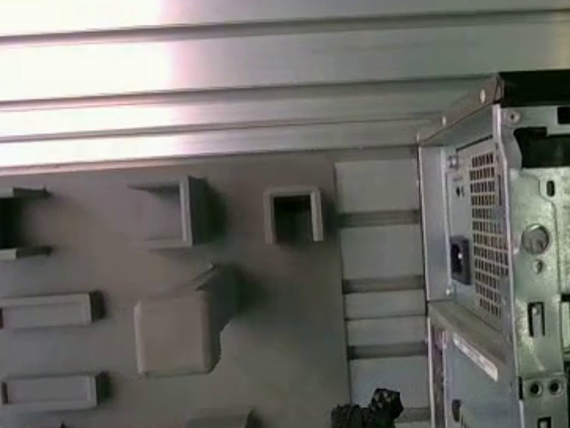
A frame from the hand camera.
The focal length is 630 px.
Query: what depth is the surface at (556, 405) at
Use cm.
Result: 20.4 centimetres, roughly.
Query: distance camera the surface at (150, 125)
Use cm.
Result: 38.0 centimetres.
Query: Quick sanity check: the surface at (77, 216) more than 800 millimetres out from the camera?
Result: No.
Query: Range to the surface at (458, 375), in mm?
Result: Roughly 290 millimetres from the viewpoint.
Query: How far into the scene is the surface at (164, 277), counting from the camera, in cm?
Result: I'd say 37.4 centimetres.
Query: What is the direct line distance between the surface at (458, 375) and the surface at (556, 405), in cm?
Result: Estimated: 8.8 centimetres.
